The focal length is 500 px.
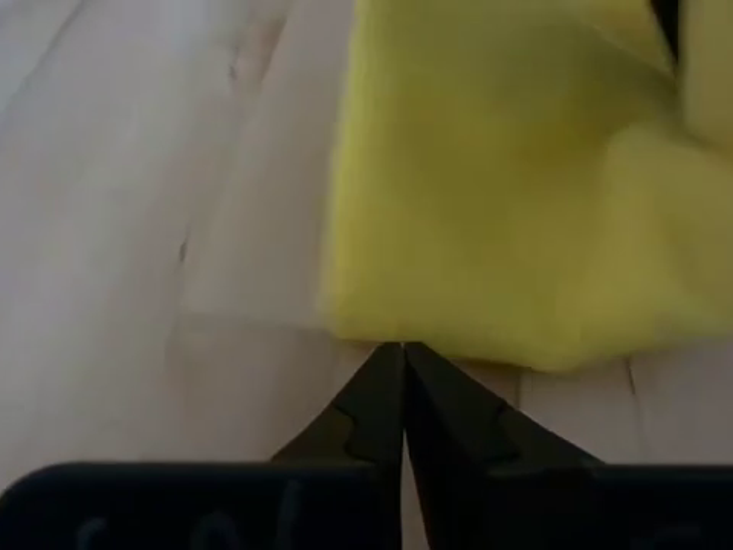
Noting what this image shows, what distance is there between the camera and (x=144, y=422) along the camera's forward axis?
0.122 m

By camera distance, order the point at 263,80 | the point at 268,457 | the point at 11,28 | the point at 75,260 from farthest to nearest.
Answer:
the point at 11,28, the point at 263,80, the point at 75,260, the point at 268,457

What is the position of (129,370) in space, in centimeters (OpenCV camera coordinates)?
(-6.2, 2.5, 12.9)

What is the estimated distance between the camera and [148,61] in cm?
18.7

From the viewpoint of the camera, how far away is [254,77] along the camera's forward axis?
0.589 ft

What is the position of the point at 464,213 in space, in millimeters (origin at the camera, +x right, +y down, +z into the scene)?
(25, -16, 125)

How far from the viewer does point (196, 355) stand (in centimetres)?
13.0

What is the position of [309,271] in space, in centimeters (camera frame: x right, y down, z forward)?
(-1.6, -0.1, 14.0)

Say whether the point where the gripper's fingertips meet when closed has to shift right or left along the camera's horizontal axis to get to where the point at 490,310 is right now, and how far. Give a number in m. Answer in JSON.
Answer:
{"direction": "right", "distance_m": 0.021}

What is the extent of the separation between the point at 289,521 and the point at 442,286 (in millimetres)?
91

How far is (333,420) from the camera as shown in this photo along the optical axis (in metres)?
0.068

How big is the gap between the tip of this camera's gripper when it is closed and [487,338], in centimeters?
2.2

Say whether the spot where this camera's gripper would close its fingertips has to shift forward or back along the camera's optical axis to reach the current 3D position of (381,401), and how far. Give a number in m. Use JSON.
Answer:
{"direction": "back", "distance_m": 0.036}

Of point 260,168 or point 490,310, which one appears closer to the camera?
point 490,310

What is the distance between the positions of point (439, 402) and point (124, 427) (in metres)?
0.088

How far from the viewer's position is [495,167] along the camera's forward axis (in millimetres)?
129

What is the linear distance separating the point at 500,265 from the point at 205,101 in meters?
0.120

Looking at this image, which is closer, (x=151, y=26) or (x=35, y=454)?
(x=35, y=454)

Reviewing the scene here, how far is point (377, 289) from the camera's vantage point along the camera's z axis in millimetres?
121

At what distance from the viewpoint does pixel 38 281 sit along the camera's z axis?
0.469ft

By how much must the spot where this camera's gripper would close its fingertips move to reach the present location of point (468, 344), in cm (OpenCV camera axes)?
(1.5, -0.3, 1.0)

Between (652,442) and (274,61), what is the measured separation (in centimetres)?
17.0

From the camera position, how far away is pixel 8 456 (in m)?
0.119

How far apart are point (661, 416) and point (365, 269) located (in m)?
0.079

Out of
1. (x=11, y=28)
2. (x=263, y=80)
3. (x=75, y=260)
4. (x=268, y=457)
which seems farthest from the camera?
(x=11, y=28)

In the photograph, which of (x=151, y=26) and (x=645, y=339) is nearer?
(x=645, y=339)
